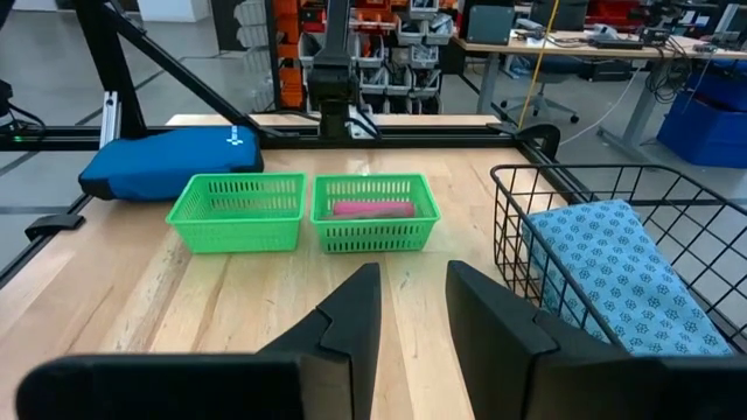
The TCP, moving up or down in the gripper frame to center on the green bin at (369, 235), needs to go 12.8 cm down.
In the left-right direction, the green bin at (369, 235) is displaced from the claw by 1.9 cm to the left.
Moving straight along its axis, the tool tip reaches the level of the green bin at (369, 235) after 31.4 cm.
